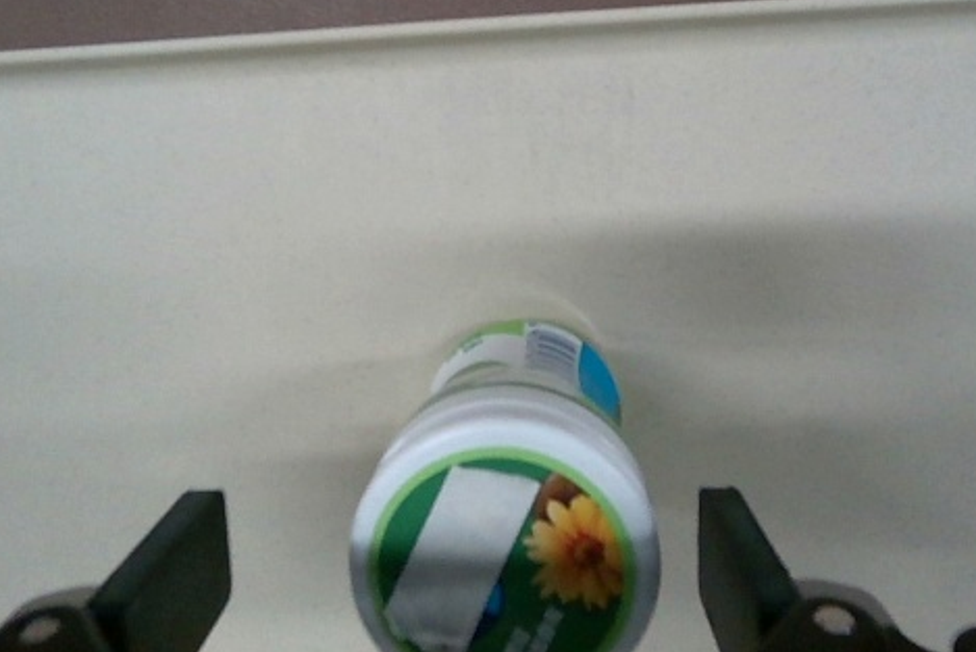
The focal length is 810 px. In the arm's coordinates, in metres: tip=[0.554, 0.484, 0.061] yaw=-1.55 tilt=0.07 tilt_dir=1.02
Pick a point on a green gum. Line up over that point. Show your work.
Green gum: at (504, 563)
Going straight down, the gripper lands at: (467, 495)
Gap right in the picture: about 0.009 m
Gap up in the picture: about -0.004 m
Picture right, in the arm's axes = (cos(yaw), sin(yaw)) = (cos(-1.55), sin(-1.55)) = (0.021, -1.000)
Picture up, in the arm's axes = (-sin(yaw), cos(yaw)) = (1.000, 0.021)
Move = gap right * picture right + gap up * picture up = 0.009 * (0.021, -1.000) + (-0.004) * (1.000, 0.021) = (-0.004, -0.009) m
Target = tip + move = (0.554, 0.484) + (-0.004, -0.009) = (0.550, 0.475) m
Length of the move = sqrt((-0.004)^2 + (-0.009)^2) = 0.010 m
Lined up already (within 0.02 m)? 0.010 < 0.02, so yes
